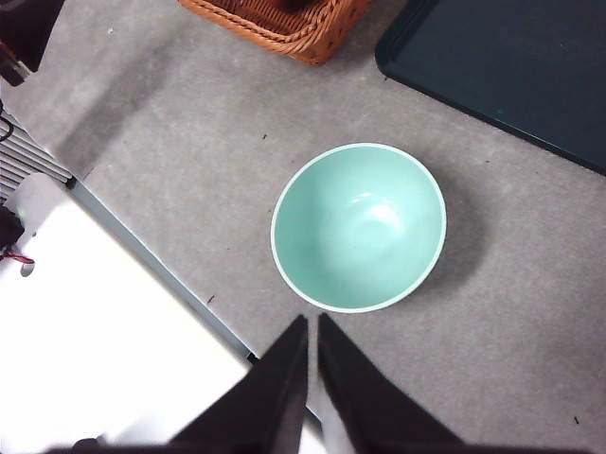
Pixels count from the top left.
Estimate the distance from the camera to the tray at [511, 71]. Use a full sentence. Judging by eye, the tray at [511, 71] is 13 inches from the camera.
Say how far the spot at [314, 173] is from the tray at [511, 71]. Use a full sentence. Between the spot at [314, 173] and the tray at [511, 71], the distance is 7 inches.
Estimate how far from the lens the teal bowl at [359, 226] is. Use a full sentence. The camera is separated from the teal bowl at [359, 226] by 13 inches.
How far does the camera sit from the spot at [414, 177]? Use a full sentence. Looking through the camera, the spot at [414, 177] is about 12 inches away.
